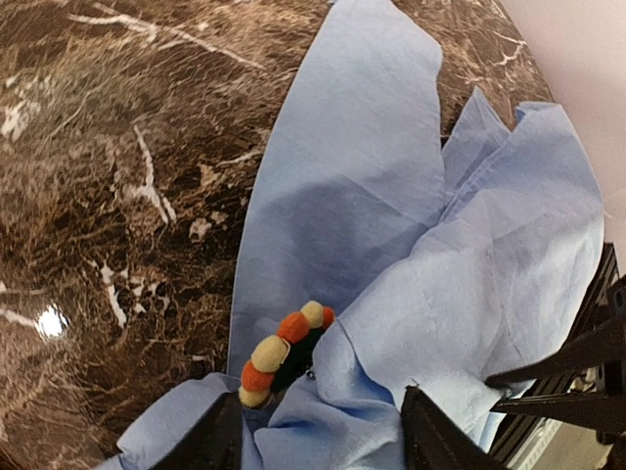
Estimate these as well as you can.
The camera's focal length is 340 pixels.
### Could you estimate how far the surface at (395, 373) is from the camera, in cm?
I'd estimate 11.5cm.

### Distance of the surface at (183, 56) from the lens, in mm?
213mm from the camera.

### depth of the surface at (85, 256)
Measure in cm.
17.5cm or so.

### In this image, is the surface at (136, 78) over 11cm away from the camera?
Yes

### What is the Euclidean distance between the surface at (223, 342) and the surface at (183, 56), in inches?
Around 8.0in, point to point.

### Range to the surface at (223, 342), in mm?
It's roughly 204mm from the lens.

